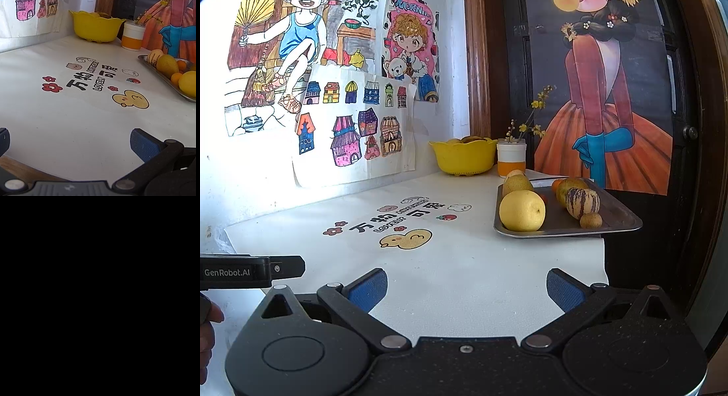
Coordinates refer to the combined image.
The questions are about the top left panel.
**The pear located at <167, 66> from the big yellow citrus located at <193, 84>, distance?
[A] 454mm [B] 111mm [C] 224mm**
B

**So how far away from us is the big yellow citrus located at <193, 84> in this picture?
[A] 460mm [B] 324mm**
B

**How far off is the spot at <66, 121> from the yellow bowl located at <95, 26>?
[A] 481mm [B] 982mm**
A

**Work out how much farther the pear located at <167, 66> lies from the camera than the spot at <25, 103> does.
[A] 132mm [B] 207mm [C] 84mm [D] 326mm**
B

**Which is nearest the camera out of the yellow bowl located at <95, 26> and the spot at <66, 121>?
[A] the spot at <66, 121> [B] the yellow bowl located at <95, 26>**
A

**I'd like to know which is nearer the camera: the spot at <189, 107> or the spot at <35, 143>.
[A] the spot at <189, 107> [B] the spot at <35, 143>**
B

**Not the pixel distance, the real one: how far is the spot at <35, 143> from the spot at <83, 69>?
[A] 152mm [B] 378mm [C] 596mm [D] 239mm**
D

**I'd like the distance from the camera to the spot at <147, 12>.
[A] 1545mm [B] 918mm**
B

